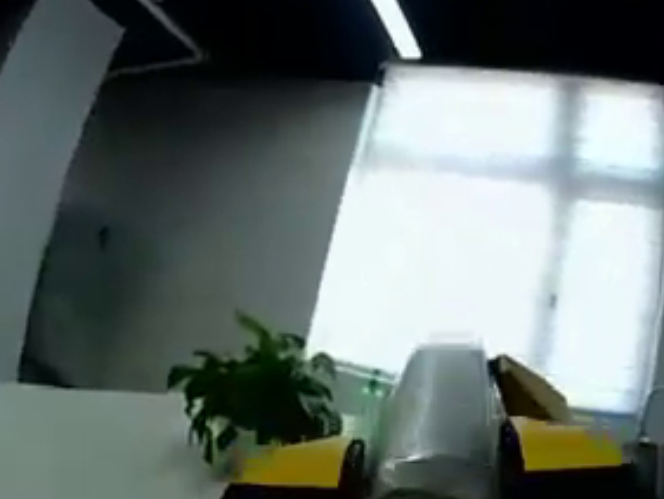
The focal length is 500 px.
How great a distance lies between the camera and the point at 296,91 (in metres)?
3.09

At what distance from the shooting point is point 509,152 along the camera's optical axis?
249.3 centimetres

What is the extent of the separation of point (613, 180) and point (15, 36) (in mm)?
3430

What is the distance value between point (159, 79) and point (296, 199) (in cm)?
173.8

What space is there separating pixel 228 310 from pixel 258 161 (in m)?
0.93

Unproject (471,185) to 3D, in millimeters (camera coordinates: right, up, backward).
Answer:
(733, 333, -2544)

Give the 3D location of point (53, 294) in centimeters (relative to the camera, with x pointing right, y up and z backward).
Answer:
(-220.3, -39.7, -348.5)

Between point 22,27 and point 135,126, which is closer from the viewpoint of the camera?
point 22,27

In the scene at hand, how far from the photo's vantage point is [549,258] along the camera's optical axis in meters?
2.30

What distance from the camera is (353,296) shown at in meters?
2.67

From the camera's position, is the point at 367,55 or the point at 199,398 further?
the point at 367,55

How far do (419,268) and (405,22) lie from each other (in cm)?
125.2

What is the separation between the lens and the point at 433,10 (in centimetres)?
249.9

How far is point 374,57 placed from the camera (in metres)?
2.94

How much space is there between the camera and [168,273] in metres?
3.10

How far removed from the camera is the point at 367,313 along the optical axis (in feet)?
8.60

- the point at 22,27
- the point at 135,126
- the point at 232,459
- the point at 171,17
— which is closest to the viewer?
the point at 232,459

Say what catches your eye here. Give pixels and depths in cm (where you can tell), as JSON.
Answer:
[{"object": "silvery-white bottle", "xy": [433, 448]}, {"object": "potted plant", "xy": [254, 386], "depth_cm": 101.6}]
